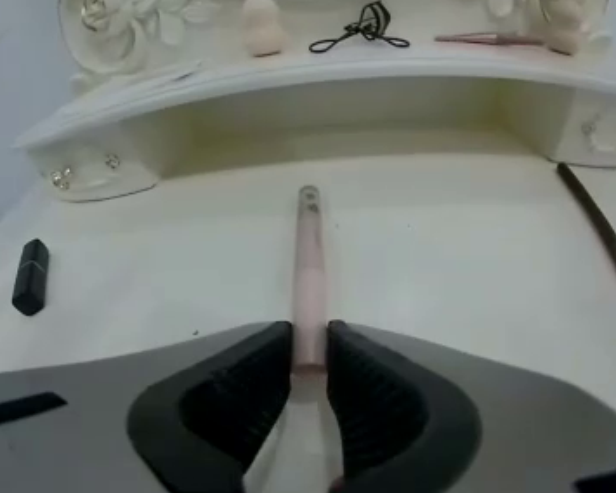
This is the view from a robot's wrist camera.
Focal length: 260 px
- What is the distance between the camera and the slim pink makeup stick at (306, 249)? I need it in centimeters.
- Close to 15.6 cm.
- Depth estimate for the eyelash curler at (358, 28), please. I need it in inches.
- 7.4 in.
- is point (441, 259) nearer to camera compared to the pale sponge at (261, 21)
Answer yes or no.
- Yes
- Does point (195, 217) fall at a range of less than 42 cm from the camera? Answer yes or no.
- Yes
